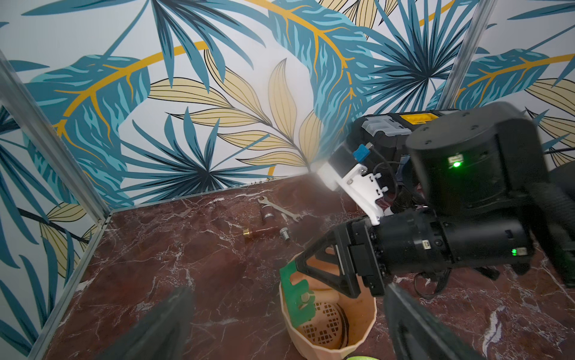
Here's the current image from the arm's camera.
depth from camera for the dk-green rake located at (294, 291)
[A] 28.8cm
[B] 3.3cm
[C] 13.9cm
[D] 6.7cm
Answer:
A
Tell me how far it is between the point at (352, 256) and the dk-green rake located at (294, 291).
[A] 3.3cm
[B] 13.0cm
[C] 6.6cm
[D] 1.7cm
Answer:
B
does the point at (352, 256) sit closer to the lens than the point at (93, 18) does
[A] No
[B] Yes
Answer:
B
